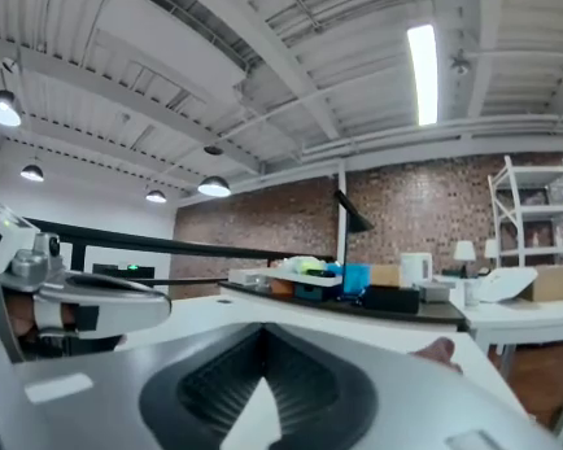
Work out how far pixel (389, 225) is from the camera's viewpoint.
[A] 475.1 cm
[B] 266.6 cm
[B]
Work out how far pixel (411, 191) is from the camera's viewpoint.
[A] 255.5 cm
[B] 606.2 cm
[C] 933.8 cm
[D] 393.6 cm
[A]
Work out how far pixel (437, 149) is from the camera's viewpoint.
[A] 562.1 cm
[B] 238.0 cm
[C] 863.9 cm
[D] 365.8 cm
[B]
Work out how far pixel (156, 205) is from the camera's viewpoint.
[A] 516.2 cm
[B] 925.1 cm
[A]
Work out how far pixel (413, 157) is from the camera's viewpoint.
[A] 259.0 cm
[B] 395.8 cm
[A]
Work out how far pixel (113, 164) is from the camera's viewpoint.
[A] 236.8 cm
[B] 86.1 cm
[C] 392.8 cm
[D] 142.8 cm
[C]
